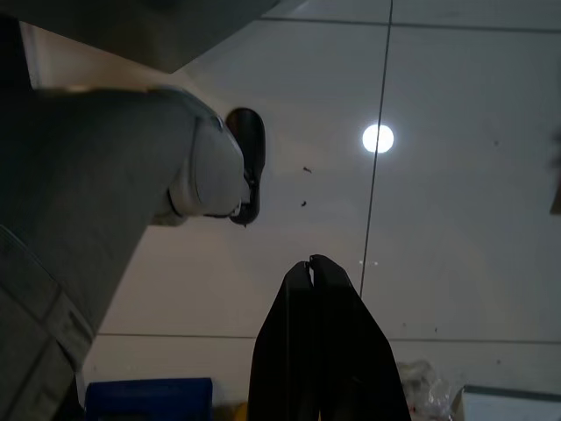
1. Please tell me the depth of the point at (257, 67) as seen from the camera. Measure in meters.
0.574 meters
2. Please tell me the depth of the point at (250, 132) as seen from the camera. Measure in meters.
0.584 meters
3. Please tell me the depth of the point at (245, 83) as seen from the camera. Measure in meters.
0.580 meters
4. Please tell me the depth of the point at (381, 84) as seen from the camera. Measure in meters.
0.580 meters
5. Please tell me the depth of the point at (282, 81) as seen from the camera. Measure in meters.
0.580 meters
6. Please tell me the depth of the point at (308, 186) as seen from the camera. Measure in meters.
0.630 meters
